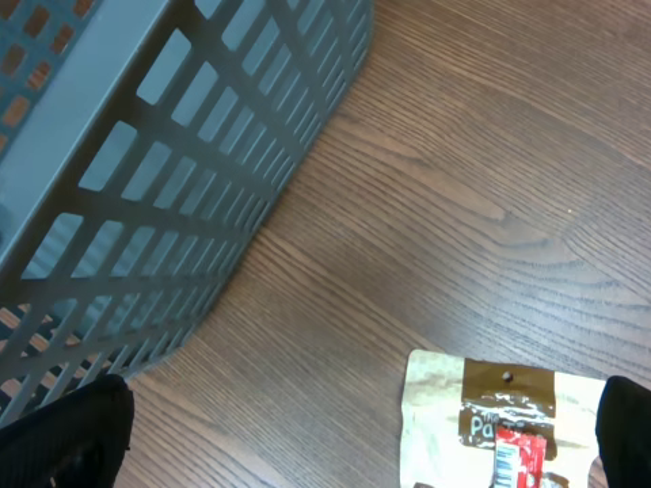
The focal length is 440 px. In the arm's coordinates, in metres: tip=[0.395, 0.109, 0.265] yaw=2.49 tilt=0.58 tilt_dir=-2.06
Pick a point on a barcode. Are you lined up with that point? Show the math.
Barcode: at (507, 458)
Where the gripper would land: (394, 324)
Offset right in the image ≈ 0.081 m
Offset up in the image ≈ -0.092 m
Image right, in the arm's axes = (cos(yaw), sin(yaw)) = (cos(2.49), sin(2.49)) = (-0.795, 0.606)
Image up, in the arm's axes = (-sin(yaw), cos(yaw)) = (-0.606, -0.795)
Move = offset right · image right + offset up · image up = 0.081 · (-0.795, 0.606) + (-0.092) · (-0.606, -0.795) = (-0.009, 0.122) m
New position = tip + move = (0.395, 0.109) + (-0.009, 0.122) = (0.386, 0.231) m
Distance to move = √((-0.009)² + 0.122²) = 0.122 m
Lined up (within 0.02 m)? 0.122 ≥ 0.02, so no
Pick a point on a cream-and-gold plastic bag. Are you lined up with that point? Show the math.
Cream-and-gold plastic bag: at (468, 395)
Where the gripper would land: (394, 324)
Offset right in the image ≈ 0.057 m
Offset up in the image ≈ -0.052 m
Image right, in the arm's axes = (cos(yaw), sin(yaw)) = (cos(2.49), sin(2.49)) = (-0.795, 0.606)
Image up, in the arm's axes = (-sin(yaw), cos(yaw)) = (-0.606, -0.795)
Move = offset right · image right + offset up · image up = 0.057 · (-0.795, 0.606) + (-0.052) · (-0.606, -0.795) = (-0.014, 0.076) m
New position = tip + move = (0.395, 0.109) + (-0.014, 0.076) = (0.381, 0.185) m
Distance to move = √((-0.014)² + 0.076²) = 0.077 m
Lined up (within 0.02 m)? 0.077 ≥ 0.02, so no
